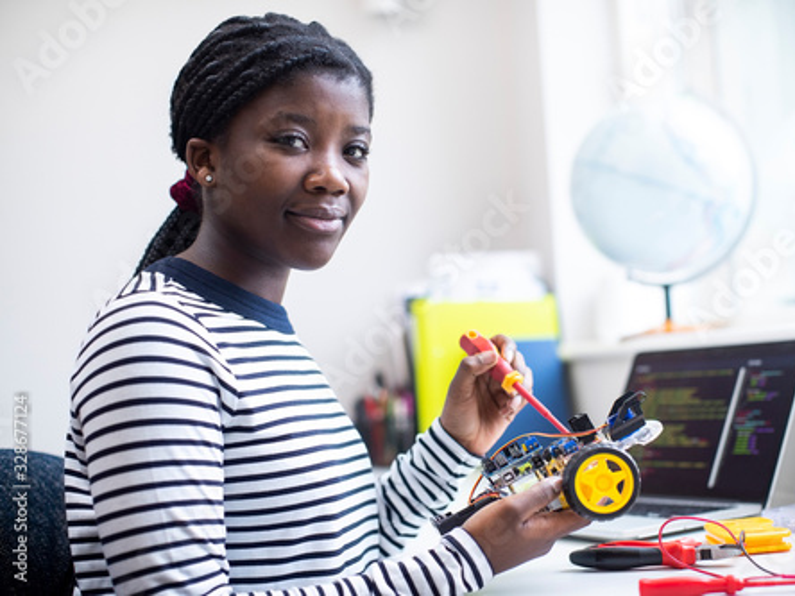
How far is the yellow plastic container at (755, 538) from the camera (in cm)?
88.0
